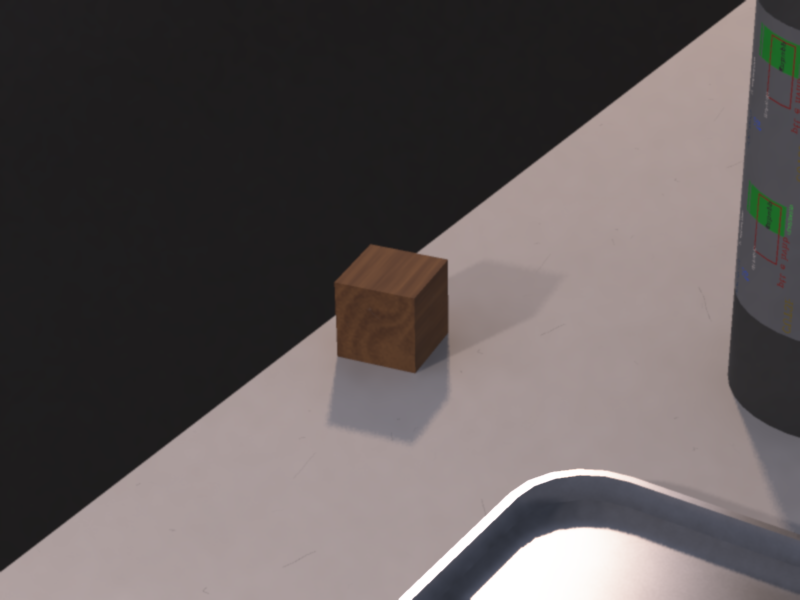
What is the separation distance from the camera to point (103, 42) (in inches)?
39.45

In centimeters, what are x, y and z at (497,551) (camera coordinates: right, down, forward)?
(3.3, 8.4, 66.6)

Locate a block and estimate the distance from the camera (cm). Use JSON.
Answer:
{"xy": [392, 308], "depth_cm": 76.0}

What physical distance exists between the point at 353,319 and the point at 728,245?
0.18 metres

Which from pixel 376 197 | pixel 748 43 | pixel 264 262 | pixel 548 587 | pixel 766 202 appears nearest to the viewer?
pixel 548 587

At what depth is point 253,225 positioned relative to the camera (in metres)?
1.16

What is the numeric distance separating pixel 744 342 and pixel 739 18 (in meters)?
0.39

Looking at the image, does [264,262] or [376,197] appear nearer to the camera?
[264,262]

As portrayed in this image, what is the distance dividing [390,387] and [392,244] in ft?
1.81

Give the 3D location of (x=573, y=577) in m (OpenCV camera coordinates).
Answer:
(0.057, 0.091, 0.653)

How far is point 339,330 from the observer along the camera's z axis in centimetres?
77.6

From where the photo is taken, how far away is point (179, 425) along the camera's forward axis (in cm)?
114.9

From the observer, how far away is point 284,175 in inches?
46.30

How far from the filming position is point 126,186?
3.440 ft

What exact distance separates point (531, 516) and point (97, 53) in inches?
16.63

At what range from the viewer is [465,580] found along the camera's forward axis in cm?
65.3

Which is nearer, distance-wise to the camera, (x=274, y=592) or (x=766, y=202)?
(x=274, y=592)

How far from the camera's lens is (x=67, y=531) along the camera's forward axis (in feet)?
2.25
